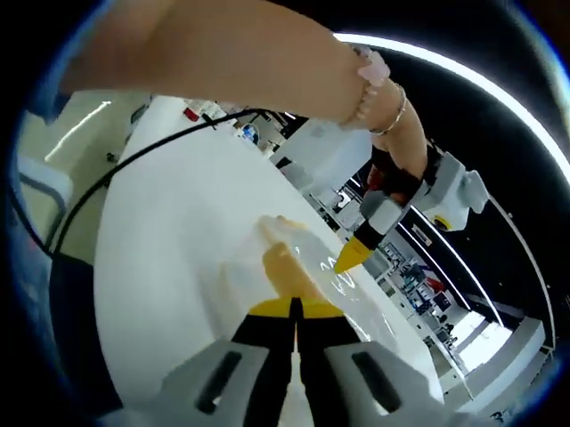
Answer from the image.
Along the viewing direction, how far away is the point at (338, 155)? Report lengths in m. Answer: 3.13 m
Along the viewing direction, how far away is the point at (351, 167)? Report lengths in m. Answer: 3.62 m
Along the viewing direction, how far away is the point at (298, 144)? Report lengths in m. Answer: 3.48 m
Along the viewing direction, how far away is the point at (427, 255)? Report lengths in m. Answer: 3.96 m
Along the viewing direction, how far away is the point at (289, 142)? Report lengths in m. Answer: 3.61 m
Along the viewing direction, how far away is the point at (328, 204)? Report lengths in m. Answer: 3.00 m
